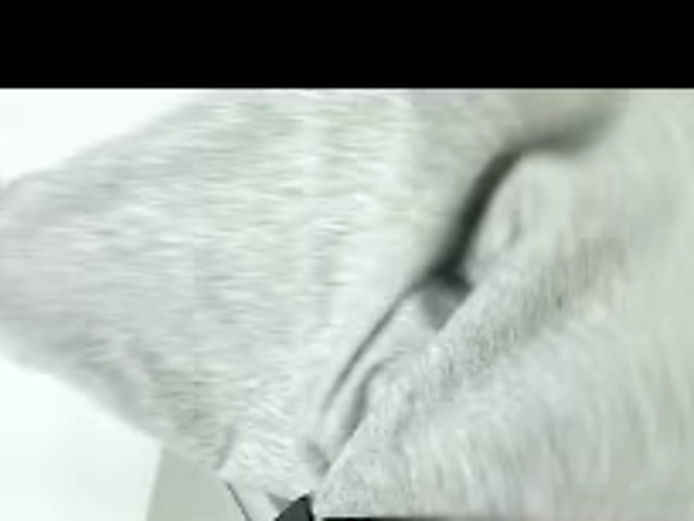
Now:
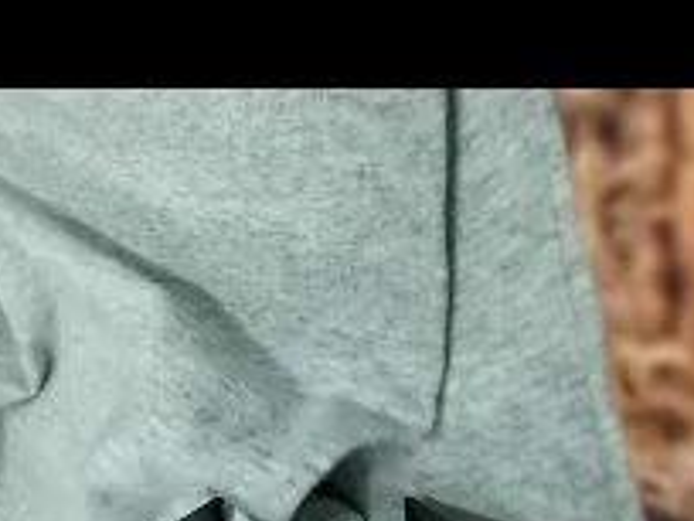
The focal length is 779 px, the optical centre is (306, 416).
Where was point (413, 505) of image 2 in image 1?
on the gripper
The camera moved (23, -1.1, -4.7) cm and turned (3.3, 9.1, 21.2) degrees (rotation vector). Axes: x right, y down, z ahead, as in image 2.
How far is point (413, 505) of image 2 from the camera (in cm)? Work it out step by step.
Same point in image 1: it moves with the camera, so can't triangulate
Estimated depth ≈ 18.8 cm
